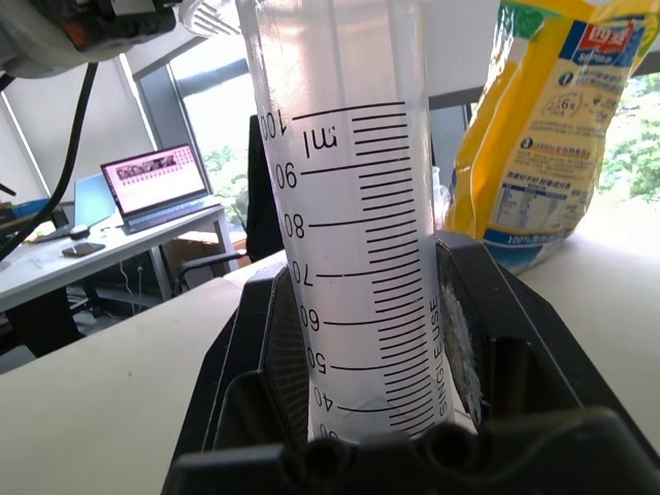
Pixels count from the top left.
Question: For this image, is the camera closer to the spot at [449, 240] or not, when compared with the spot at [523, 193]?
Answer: Yes

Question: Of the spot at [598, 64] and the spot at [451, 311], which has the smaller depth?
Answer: spot at [451, 311]

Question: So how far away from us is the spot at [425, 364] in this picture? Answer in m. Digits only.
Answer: 0.084

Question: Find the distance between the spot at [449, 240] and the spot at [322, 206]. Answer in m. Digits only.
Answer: 0.026

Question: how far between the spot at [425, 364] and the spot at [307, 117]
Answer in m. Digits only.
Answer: 0.054

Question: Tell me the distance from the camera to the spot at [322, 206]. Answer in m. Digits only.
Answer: 0.077

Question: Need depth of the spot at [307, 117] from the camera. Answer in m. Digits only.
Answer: 0.074

